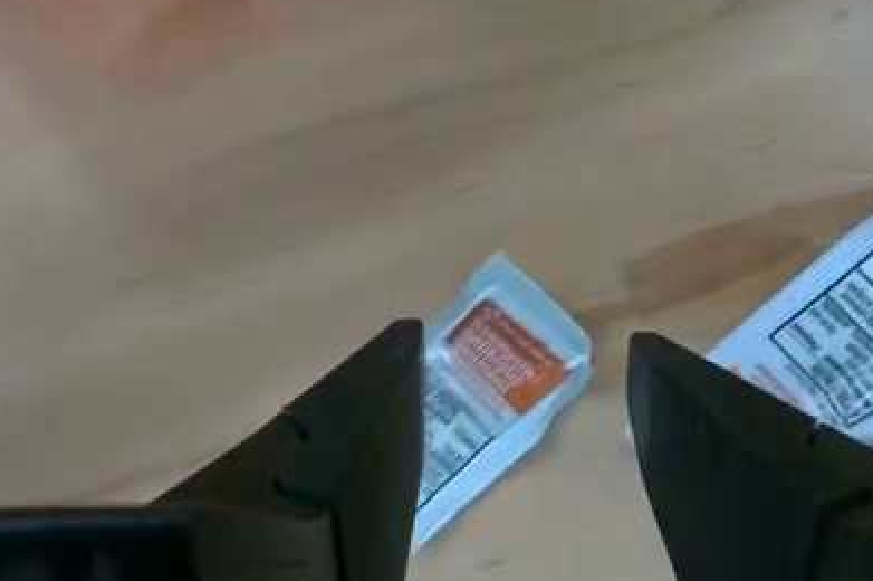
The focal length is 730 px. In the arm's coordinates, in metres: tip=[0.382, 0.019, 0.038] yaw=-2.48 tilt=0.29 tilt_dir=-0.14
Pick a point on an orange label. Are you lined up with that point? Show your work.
Orange label: pixel (496, 349)
Spot straight below the gripper: (545, 316)
Gap right in the picture: about -0.009 m
Gap up in the picture: about -0.008 m
Picture right, in the arm's axes = (cos(yaw), sin(yaw)) = (cos(-2.48), sin(-2.48)) = (-0.789, -0.614)
Picture up, in the arm's axes = (-sin(yaw), cos(yaw)) = (0.614, -0.789)
Move = gap right * picture right + gap up * picture up = -0.009 * (-0.789, -0.614) + (-0.008) * (0.614, -0.789) = (0.002, 0.012) m
Goal = tip + move = (0.382, 0.019) + (0.002, 0.012) = (0.384, 0.031) m
Length of the move = sqrt(0.002^2 + 0.012^2) = 0.012 m
Lined up (within 0.02 m)? 0.012 < 0.02, so yes
